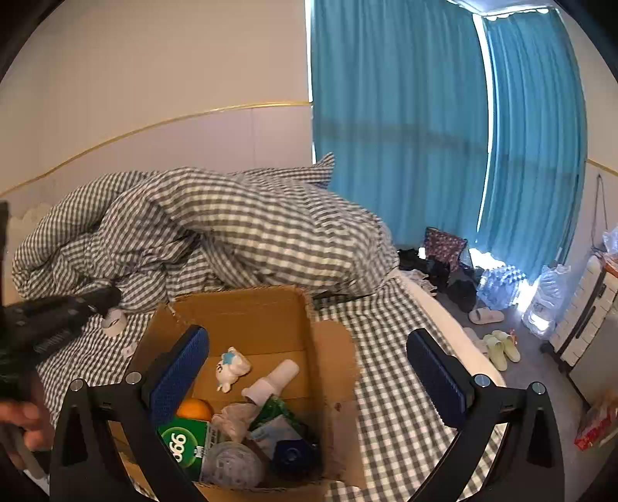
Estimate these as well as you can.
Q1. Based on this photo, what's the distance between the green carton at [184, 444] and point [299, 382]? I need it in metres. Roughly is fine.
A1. 0.22 m

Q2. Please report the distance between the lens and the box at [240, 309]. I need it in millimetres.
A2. 371 mm

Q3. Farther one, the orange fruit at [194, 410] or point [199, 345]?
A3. the orange fruit at [194, 410]

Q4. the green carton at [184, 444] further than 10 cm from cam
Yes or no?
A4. yes

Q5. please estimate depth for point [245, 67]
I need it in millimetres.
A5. 967 mm

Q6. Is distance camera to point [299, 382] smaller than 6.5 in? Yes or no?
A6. no

